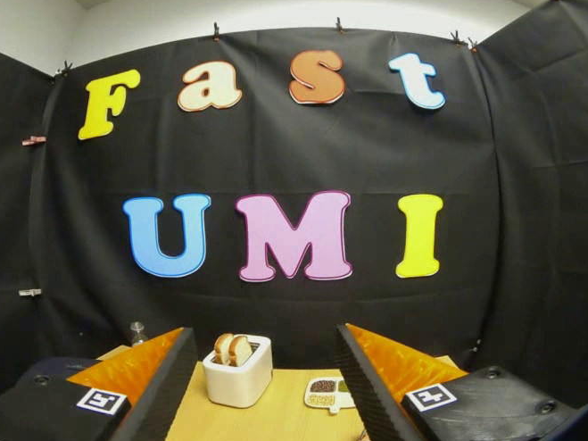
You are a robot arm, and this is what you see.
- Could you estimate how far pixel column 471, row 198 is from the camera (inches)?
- Approximately 35.6 in
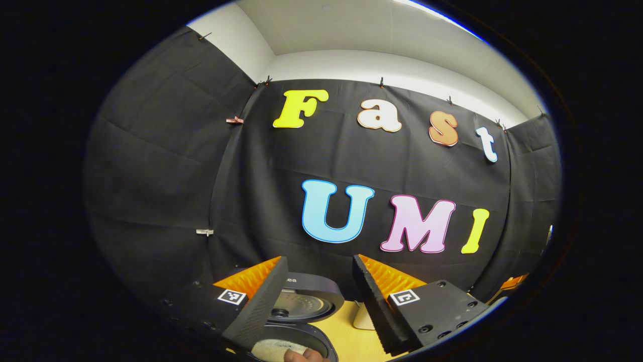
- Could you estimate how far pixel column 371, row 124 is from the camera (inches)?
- Approximately 29.6 in
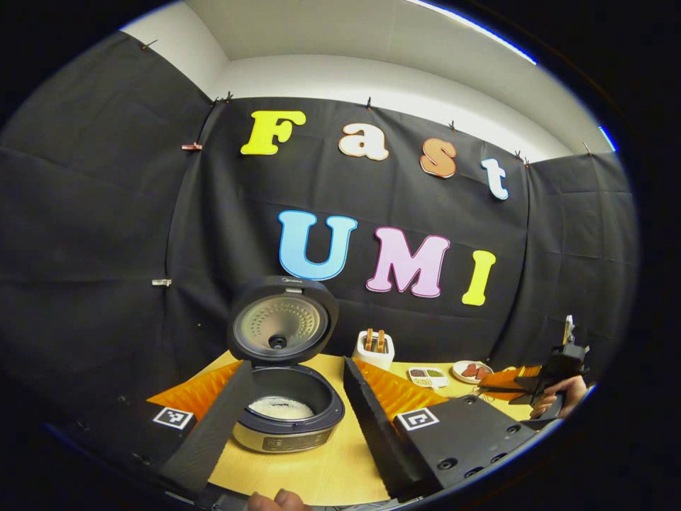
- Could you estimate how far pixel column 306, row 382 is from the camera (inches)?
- Approximately 17.4 in
